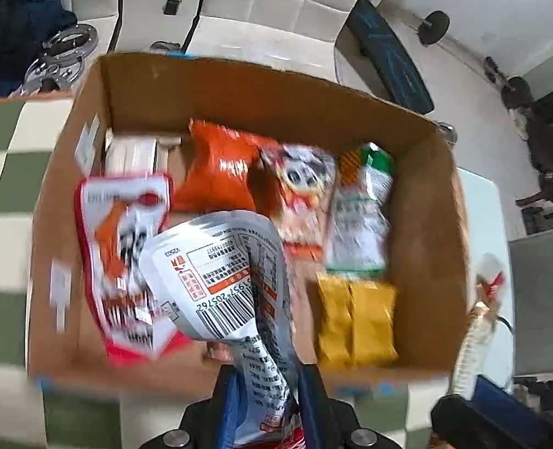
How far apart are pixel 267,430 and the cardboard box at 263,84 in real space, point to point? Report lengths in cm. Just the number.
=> 26.3
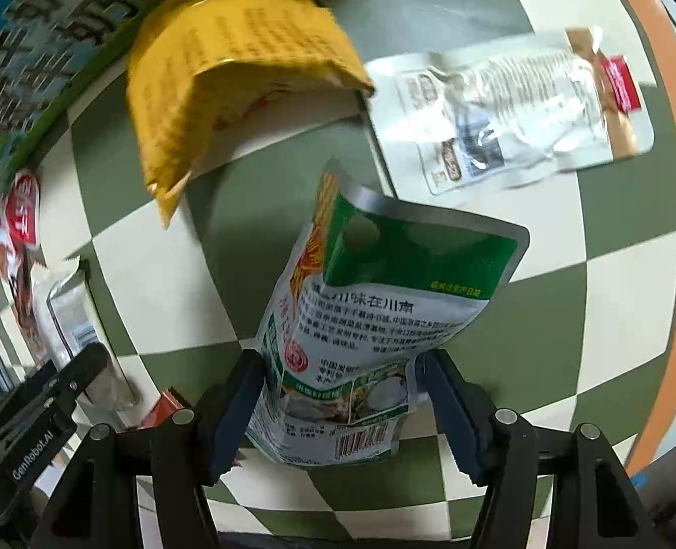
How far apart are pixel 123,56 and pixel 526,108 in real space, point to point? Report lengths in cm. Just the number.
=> 21.0
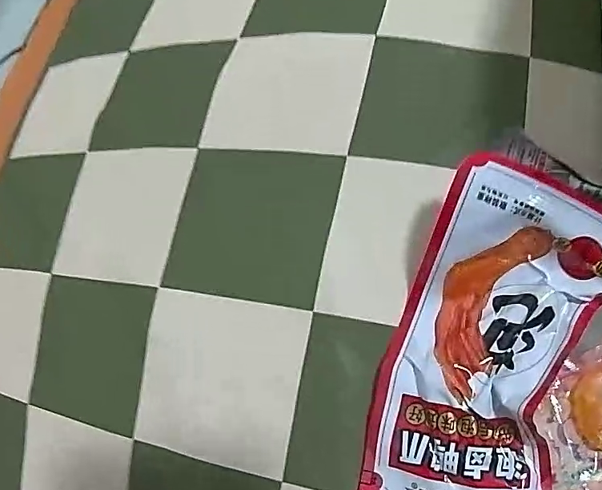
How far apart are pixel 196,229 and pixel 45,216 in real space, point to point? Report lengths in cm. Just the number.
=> 10.9
